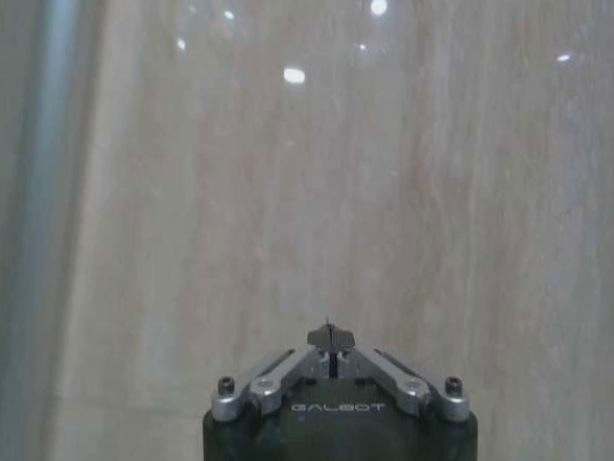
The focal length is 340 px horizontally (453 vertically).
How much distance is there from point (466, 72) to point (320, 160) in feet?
0.640

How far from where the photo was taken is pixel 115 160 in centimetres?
36.6

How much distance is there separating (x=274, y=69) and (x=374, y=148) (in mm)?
132

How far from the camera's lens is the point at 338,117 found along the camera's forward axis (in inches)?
15.18

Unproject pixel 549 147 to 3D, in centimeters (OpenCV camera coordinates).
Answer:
(29.4, -7.5, 39.9)

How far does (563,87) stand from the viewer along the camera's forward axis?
0.405 meters

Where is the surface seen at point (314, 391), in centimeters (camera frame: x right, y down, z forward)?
(0.3, 5.1, 14.3)

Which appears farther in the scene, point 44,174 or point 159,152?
point 159,152

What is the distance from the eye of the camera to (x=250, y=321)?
360mm

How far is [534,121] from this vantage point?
1.311 feet

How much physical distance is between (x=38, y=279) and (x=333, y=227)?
0.284 meters

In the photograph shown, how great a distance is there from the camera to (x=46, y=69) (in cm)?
31.5

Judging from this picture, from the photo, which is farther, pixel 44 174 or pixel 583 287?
pixel 583 287

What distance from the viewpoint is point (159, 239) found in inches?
14.24

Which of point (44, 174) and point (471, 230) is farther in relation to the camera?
point (471, 230)

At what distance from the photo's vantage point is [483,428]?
0.368m

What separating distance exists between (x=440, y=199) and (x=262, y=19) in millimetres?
256

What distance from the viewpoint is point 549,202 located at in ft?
1.294

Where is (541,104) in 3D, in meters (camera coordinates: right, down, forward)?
(0.286, -0.116, 0.402)

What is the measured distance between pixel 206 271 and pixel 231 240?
3.5 centimetres

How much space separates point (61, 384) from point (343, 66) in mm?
387
